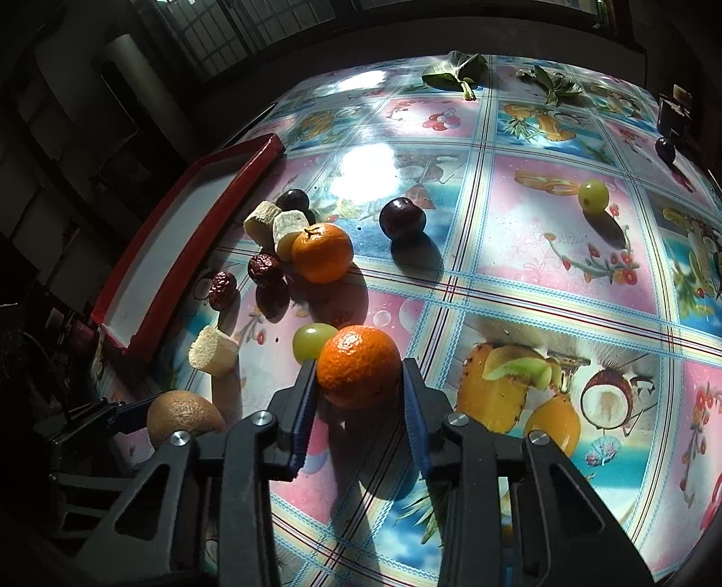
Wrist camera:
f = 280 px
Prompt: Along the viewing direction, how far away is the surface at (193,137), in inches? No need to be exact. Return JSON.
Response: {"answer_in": 57}

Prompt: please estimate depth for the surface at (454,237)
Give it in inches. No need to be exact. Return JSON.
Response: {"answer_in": 6}

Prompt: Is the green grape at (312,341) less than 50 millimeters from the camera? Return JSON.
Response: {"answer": false}

